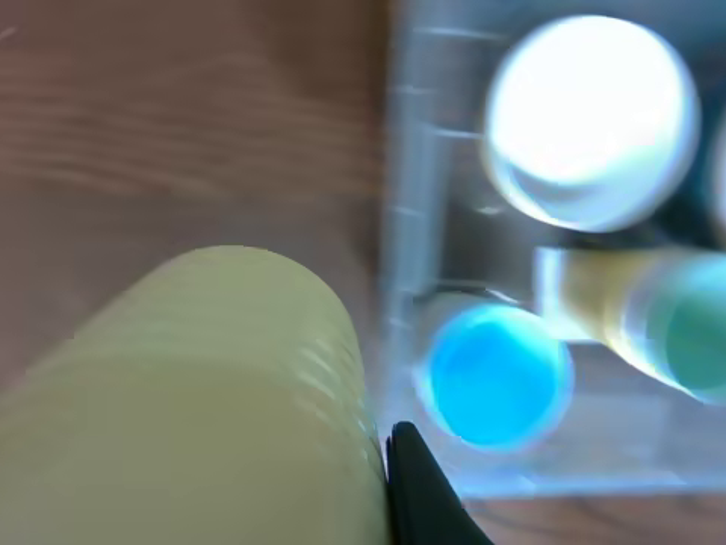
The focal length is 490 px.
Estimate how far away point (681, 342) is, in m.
0.304
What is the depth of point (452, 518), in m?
0.061
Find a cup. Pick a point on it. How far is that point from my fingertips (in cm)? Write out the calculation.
Where the fingertips would meet: pixel (362, 447), depth ~ 9.5 cm
Cup: pixel (661, 292), depth ~ 25.9 cm
Ahead = object depth - fingertip depth = 25.9 - 9.5 = 16.4 cm
Right of the fingertips ~ 15.7 cm
Down from the fingertips ~ -2.3 cm
Straight-line distance = sqrt(ahead**2 + right**2 + down**2) = sqrt(16.4**2 + 15.7**2 + (-2.3)**2) = 22.8 cm
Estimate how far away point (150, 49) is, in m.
0.318
